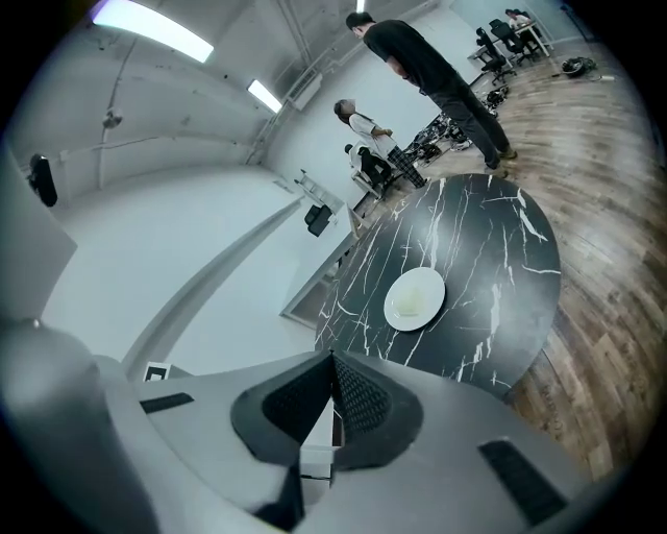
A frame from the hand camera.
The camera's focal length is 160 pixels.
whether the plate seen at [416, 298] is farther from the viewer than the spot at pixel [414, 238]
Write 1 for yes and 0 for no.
0
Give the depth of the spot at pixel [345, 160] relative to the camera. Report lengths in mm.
3595mm
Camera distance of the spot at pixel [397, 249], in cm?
48.4cm
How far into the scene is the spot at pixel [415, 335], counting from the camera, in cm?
27.5cm
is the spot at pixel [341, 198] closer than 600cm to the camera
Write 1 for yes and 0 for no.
1
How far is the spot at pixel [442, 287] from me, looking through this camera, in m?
0.273m
